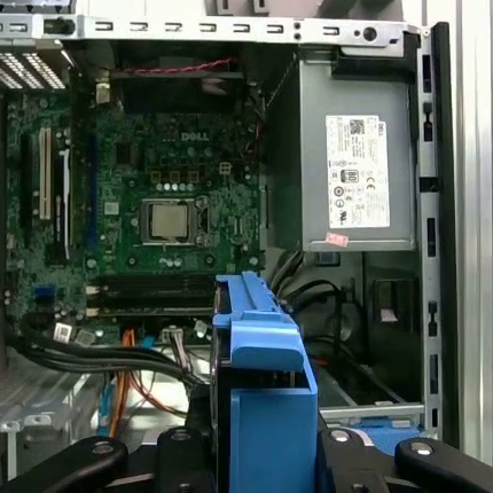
Question: If the motherboard at [132, 206] were knocked straight sideways toward the closer of the photo's left and right edges, which edge would it head for, right or left?
Answer: left

Question: If I push the motherboard at [132, 206] from its right side, will it move toward the centre or away from the centre of the photo?
Answer: away from the centre

